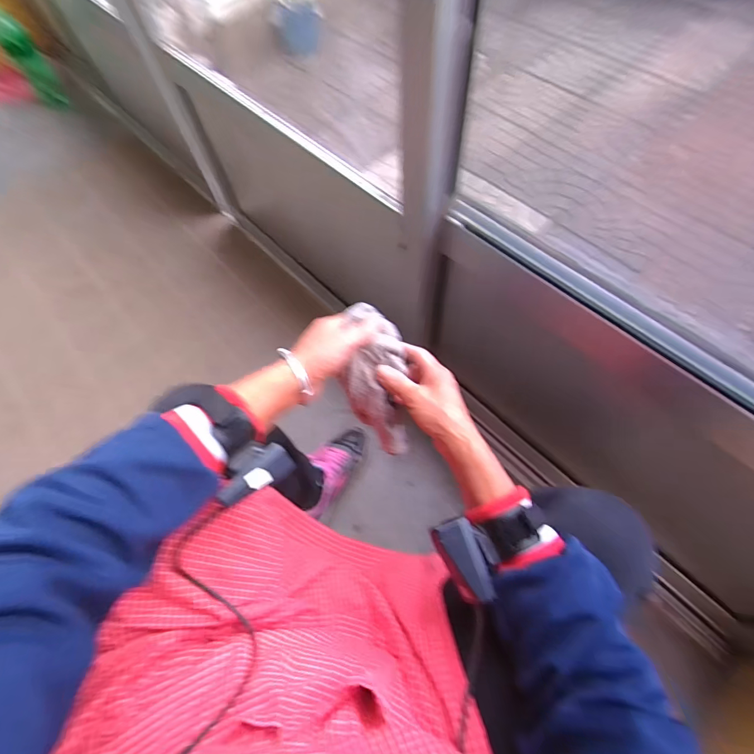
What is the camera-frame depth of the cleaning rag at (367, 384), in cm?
45.2
